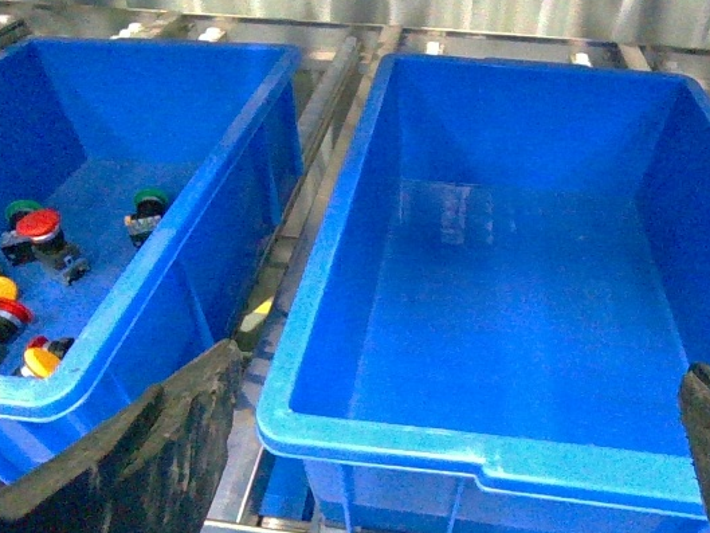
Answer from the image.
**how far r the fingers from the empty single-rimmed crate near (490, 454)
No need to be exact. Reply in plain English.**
From the end effector fingertips to the empty single-rimmed crate near (490, 454) it is 17 centimetres.

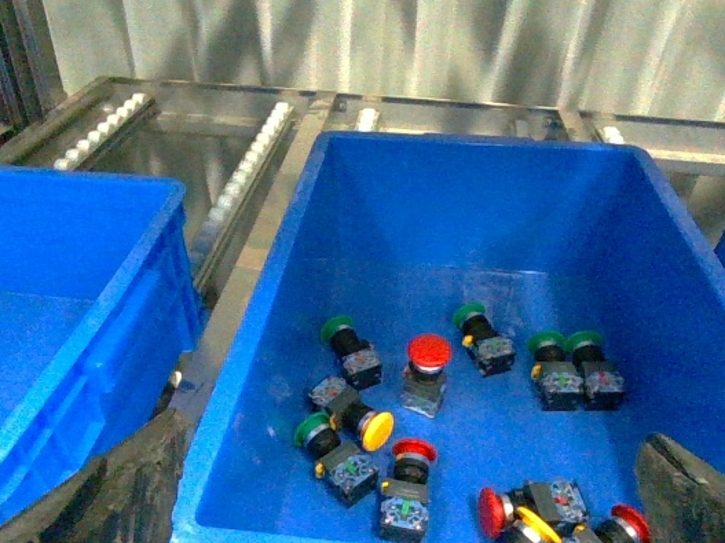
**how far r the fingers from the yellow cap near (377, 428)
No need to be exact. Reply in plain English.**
From the end effector fingertips to the yellow cap near (377, 428) it is 38 centimetres.

